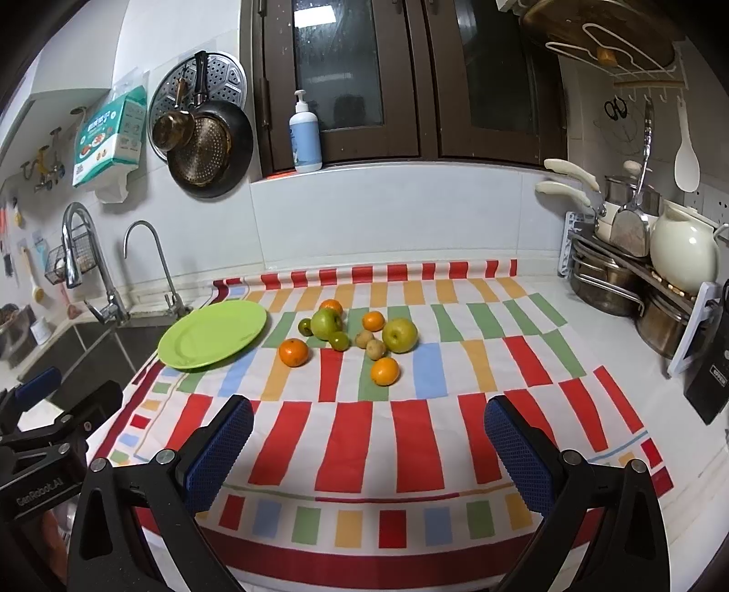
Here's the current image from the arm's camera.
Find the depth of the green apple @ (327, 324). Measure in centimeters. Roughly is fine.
Somewhere near 41 centimeters.
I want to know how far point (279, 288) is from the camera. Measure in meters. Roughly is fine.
Depth: 0.62 meters.
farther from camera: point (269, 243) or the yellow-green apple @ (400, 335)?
It would be point (269, 243).
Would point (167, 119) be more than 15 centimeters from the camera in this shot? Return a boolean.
true
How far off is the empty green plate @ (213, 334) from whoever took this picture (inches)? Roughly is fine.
That's 18 inches.
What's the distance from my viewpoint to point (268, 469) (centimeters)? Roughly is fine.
Approximately 24 centimeters.
